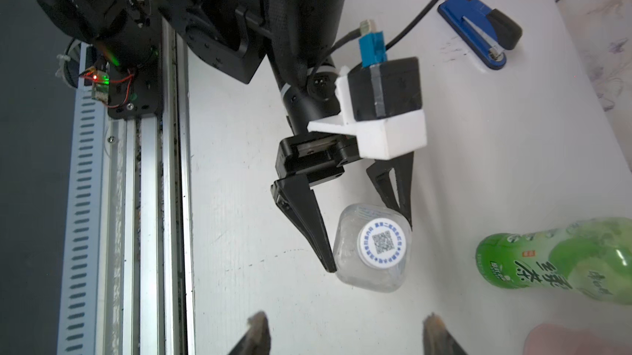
Query: With a barrier placed midway between the white cap at column 381, row 237 and the green bottle at column 608, row 258, which side of it in the image, right or left, would the arm reach to grab the white cap at column 381, row 237?
Result: left
Query: If the green bottle at column 608, row 258 were pushed sideways until it fit snugly against the white cap at column 381, row 237, which way would it travel in the photo, right or left?
Result: left
